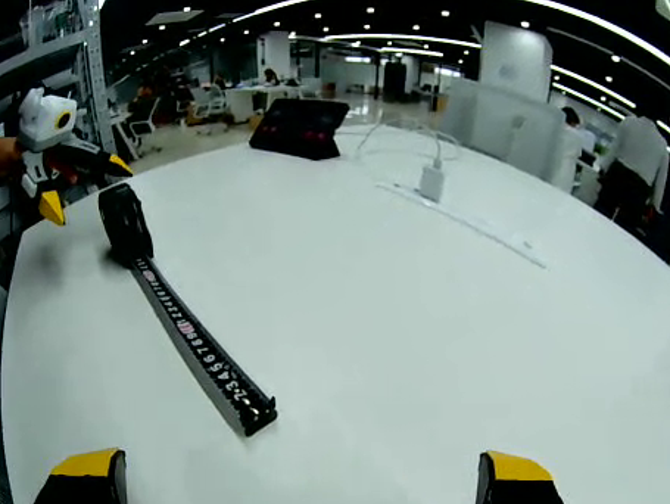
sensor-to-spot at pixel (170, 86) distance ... 4.08 m
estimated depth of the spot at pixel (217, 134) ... 3.70 m
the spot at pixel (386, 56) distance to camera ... 5.07 m
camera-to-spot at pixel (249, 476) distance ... 0.14 m
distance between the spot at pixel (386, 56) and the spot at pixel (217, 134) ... 3.60 m
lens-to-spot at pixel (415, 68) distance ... 5.00 m
